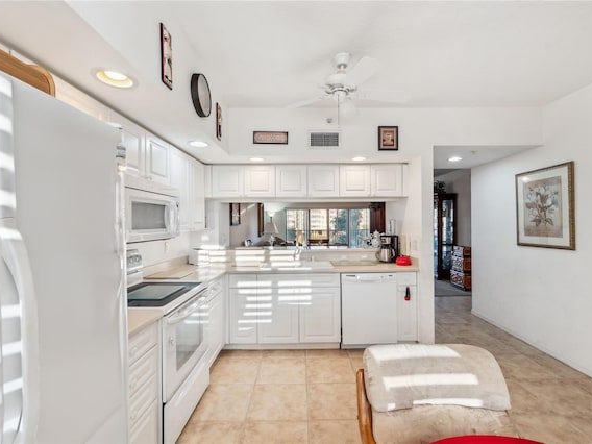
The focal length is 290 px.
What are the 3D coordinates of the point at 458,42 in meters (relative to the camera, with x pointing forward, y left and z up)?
(2.02, -1.16, 1.28)

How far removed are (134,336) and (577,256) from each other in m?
3.70

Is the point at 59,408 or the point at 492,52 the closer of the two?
the point at 59,408

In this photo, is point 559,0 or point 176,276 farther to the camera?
point 176,276

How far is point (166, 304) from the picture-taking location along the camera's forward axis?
5.89 feet

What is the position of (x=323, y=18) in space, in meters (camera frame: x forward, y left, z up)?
(1.77, -0.17, 1.25)

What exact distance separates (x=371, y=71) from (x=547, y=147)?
8.32ft

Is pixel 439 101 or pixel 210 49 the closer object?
pixel 210 49

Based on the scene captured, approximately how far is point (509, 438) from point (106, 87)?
2.34 meters

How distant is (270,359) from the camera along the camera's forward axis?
119 inches

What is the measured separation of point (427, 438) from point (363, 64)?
1974 mm

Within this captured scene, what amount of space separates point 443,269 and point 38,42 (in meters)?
7.53

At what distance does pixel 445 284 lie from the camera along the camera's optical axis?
21.1 ft

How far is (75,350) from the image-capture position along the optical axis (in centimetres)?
80

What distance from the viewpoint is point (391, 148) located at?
10.4 feet

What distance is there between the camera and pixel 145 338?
5.05 ft

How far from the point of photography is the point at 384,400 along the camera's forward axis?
118 centimetres

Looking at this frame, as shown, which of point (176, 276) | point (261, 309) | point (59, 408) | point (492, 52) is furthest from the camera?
point (261, 309)

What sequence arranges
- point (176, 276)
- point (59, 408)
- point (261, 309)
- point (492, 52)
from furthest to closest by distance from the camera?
point (261, 309), point (176, 276), point (492, 52), point (59, 408)

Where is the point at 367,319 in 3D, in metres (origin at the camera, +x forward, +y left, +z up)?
(3.11, -0.78, -1.06)

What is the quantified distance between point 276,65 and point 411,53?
1039 millimetres

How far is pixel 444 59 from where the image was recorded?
2245 millimetres

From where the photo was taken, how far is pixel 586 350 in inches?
102
